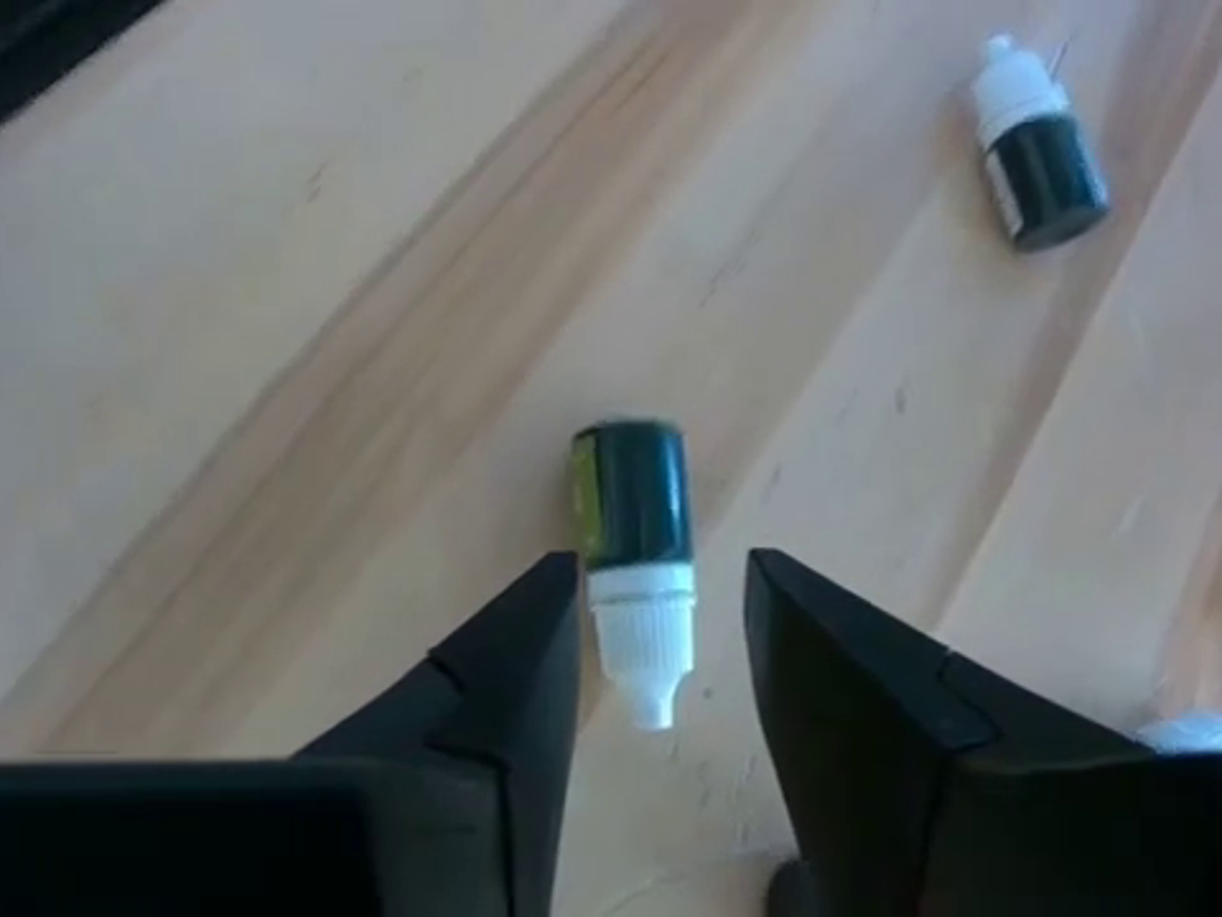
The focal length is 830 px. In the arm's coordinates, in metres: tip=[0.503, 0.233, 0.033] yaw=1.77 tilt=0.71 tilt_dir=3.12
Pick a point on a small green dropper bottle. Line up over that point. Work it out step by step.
Small green dropper bottle: at (632, 503)
Going straight down, the gripper lands at: (646, 617)
Offset right in the image ≈ -0.003 m
Offset up in the image ≈ 0.018 m
Image right, in the arm's axes = (cos(yaw), sin(yaw)) = (cos(1.77), sin(1.77)) = (-0.198, 0.980)
Image up, in the arm's axes = (-sin(yaw), cos(yaw)) = (-0.980, -0.198)
Move = offset right × image right + offset up × image up = -0.003 × (-0.198, 0.980) + 0.018 × (-0.980, -0.198) = (-0.017, -0.007) m
Goal = tip + move = (0.503, 0.233) + (-0.017, -0.007) = (0.486, 0.226) m
Length of the move = √((-0.017)² + (-0.007)²) = 0.018 m
Lined up before moving (within 0.02 m)? 0.018 < 0.02, so yes
